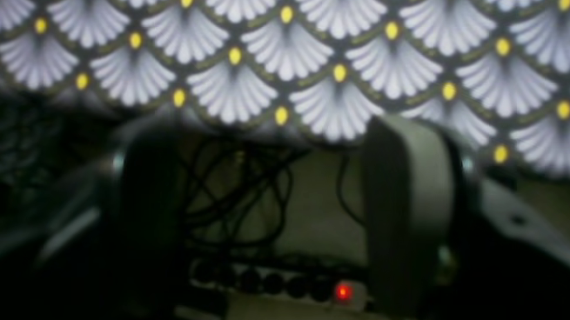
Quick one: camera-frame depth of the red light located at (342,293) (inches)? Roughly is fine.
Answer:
Around 34 inches
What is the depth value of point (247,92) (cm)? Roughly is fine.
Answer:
Around 18 centimetres
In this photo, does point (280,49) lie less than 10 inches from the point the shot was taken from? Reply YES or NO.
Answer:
YES
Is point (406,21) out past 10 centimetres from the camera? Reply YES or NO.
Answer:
YES
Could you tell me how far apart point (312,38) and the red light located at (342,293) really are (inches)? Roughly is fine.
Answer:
Around 29 inches
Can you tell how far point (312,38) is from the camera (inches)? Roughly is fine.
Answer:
Around 7 inches
